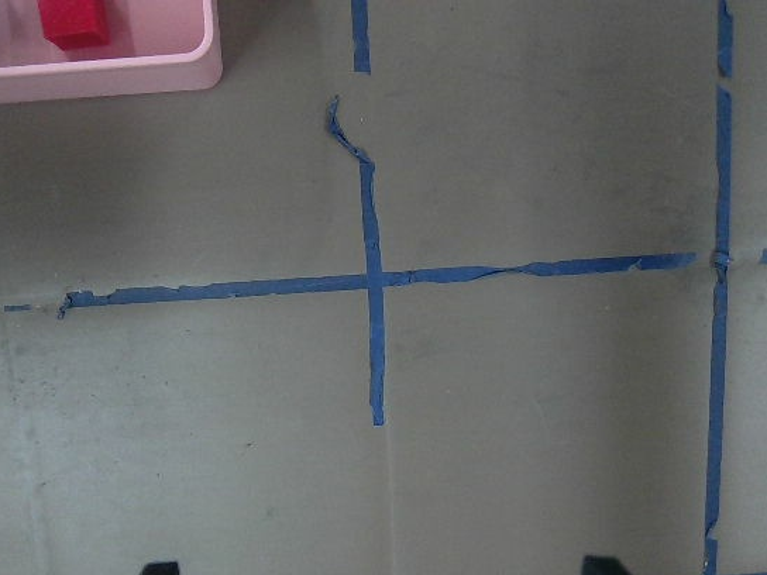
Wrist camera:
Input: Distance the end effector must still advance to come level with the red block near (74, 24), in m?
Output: 0.251 m
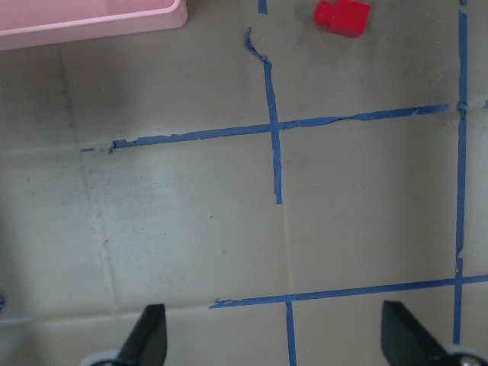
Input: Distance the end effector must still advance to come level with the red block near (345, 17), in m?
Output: 0.259 m
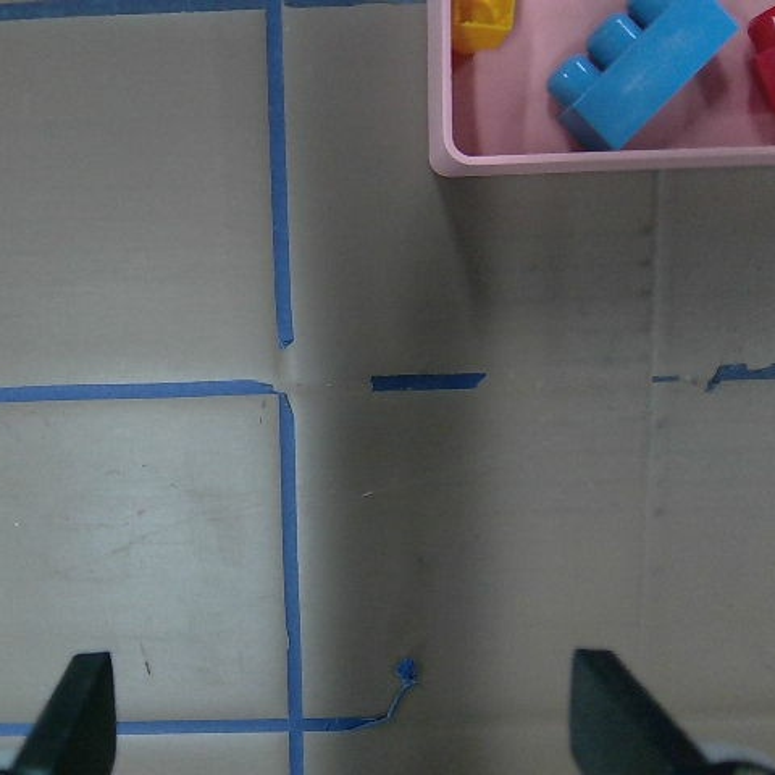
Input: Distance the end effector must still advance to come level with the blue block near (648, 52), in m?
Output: 0.292 m
